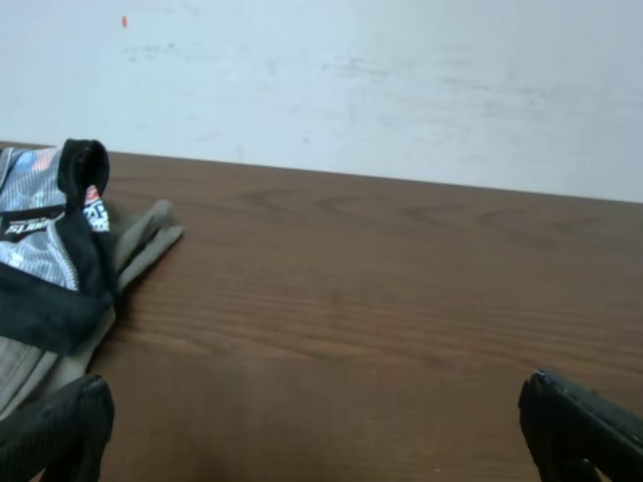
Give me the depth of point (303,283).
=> The depth is 39.5cm.
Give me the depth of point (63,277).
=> The depth is 25.7cm.
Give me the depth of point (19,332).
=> The depth is 23.4cm.
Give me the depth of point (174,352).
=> The depth is 30.9cm.
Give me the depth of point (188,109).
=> The depth is 56.2cm.
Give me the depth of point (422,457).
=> The depth is 26.5cm.
